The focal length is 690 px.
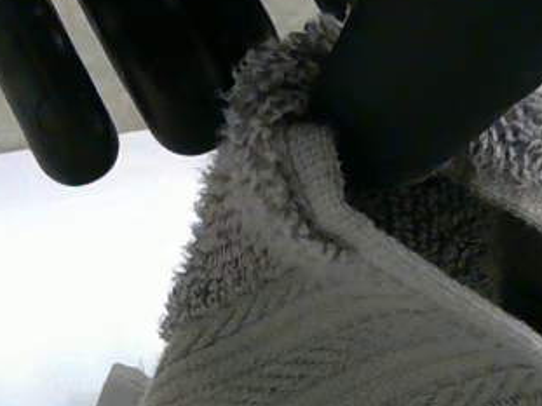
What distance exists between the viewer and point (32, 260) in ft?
1.409

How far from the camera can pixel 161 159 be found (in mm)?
595

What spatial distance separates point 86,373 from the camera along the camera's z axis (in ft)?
1.035

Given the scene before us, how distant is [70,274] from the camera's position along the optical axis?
40.9 centimetres
